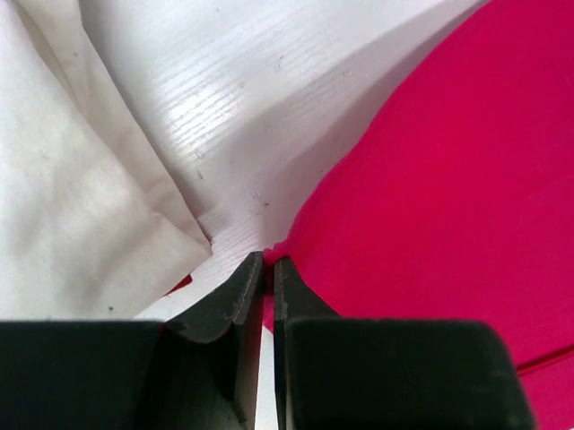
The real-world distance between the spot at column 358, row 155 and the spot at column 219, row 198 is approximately 9 cm.
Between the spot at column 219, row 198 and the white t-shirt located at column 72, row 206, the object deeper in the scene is the spot at column 219, row 198.
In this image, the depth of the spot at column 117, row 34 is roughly 19 cm.
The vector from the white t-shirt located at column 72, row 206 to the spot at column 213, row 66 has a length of 11 cm.
